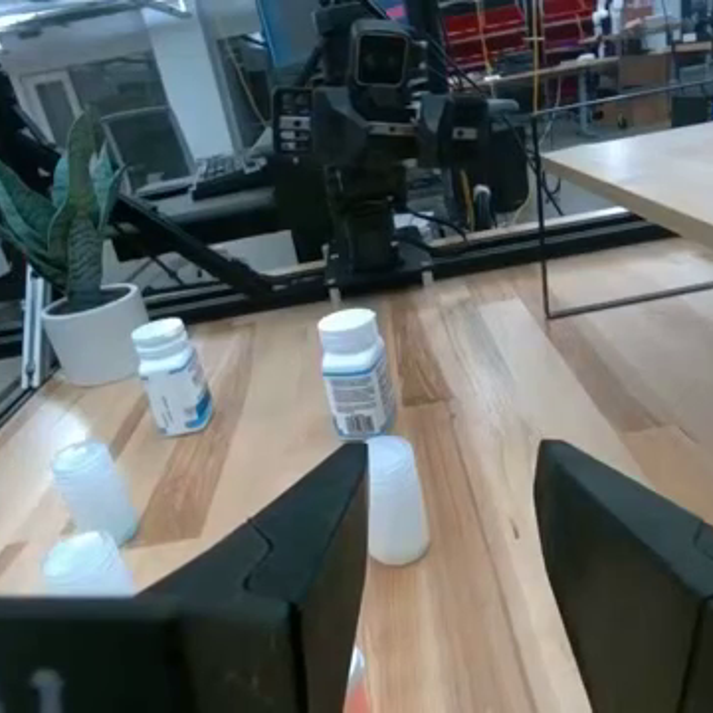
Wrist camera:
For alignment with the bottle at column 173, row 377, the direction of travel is left.
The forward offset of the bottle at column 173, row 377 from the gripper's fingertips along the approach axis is 35.7 cm.
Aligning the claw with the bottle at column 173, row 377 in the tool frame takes 17.7 cm to the left and 12.8 cm down.
